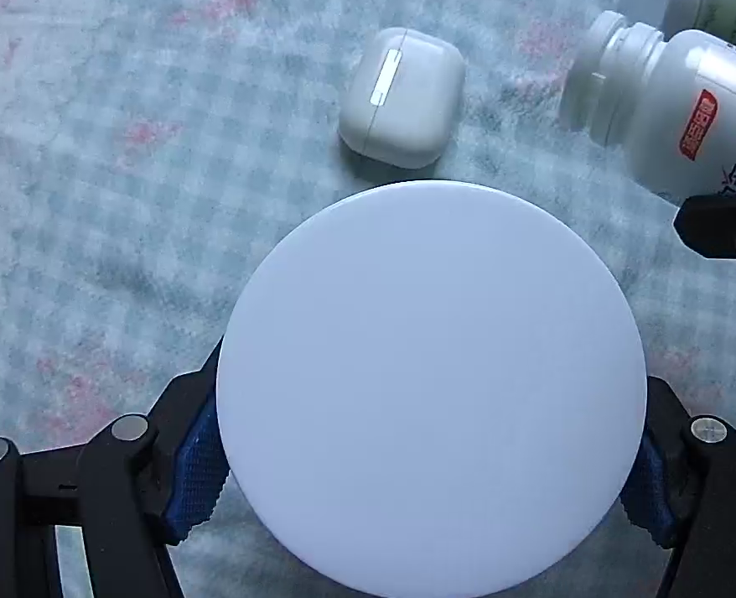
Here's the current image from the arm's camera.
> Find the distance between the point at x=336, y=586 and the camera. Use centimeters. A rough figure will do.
19 cm
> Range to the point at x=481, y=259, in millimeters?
72 mm
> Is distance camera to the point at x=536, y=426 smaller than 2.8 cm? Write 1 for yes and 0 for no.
0
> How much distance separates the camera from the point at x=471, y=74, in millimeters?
204 mm
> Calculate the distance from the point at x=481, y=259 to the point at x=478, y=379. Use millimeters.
17 mm
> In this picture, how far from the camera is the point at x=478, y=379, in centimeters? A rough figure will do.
7 cm
